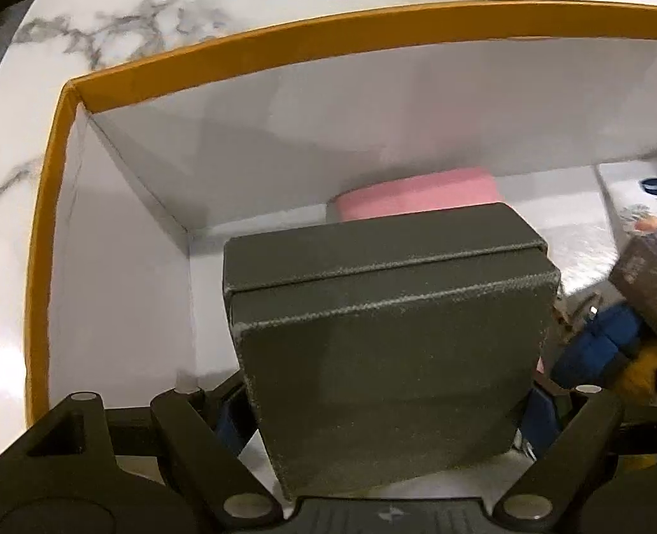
How far does the camera sit from pixel (472, 105)? [inches]
6.5 inches.
Which is the more faraway one, pixel (523, 27) or pixel (190, 374)?
Pixel (190, 374).
What's the z-distance of pixel (624, 137) from the camera? [inches]
7.6 inches.
What's the distance from my viewpoint to pixel (90, 212)? [inches]
5.4 inches.
depth from camera for pixel (182, 12)
[inches]
11.6 inches.
Work out how far pixel (621, 32) is from the camera's viewpoint. [inches]
5.0 inches.
Estimate the real-world distance between pixel (182, 12) and pixel (472, 105). [inches]
9.4 inches.
